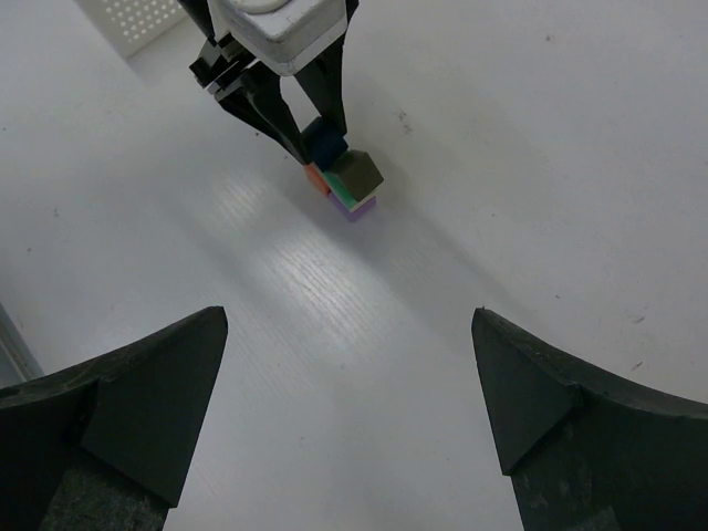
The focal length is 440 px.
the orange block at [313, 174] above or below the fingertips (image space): Above.
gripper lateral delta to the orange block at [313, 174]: Left 3.9 centimeters.
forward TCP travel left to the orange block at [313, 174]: 21.5 centimeters.
